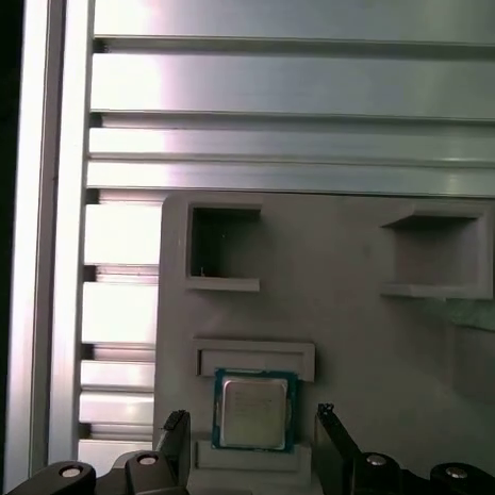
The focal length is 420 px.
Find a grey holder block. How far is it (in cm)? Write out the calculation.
Position in the image: (215, 353)
Opposite edges: (196, 358), (314, 362)
Apparent span = √((314 − 196)² + (362 − 358)²) = 118 px
Actual span ≈ 5.5 cm
Depth = focal length × actual span / apparent span = 420 × 5.5 / 118 = 19.6 cm
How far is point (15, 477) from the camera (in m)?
0.213
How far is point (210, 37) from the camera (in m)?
0.220
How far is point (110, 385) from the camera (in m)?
0.215
